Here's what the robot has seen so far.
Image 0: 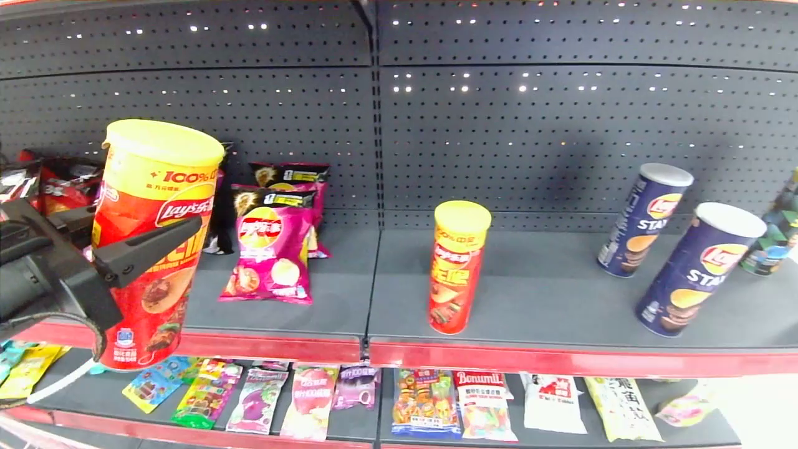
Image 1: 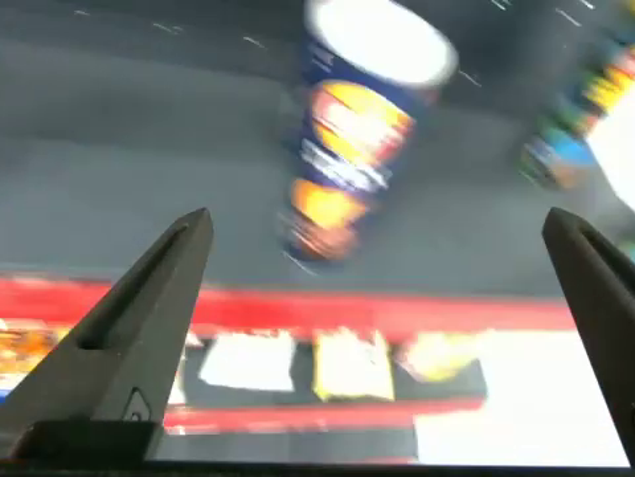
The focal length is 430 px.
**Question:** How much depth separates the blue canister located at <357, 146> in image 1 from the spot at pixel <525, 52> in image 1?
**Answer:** 301 millimeters

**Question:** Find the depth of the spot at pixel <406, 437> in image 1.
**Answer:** 1021 millimeters

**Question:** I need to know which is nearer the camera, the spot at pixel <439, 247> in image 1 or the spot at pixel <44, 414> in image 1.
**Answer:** the spot at pixel <44, 414> in image 1

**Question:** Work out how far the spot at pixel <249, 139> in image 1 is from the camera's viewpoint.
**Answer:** 469 millimeters

